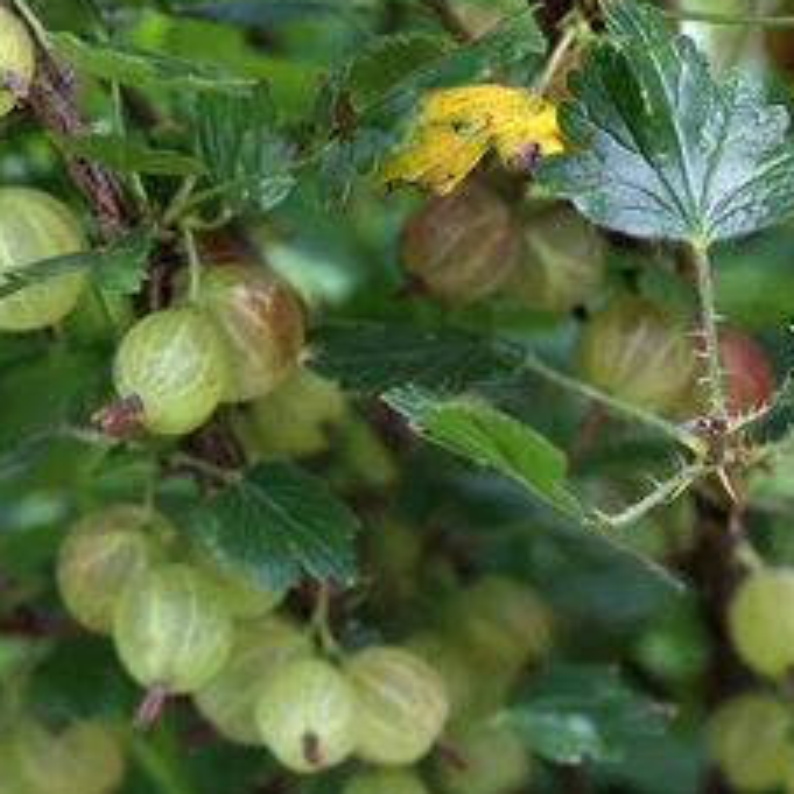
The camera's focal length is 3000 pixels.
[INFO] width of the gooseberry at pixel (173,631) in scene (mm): 16
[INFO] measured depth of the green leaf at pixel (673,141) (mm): 372
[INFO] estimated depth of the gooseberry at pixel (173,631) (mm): 402
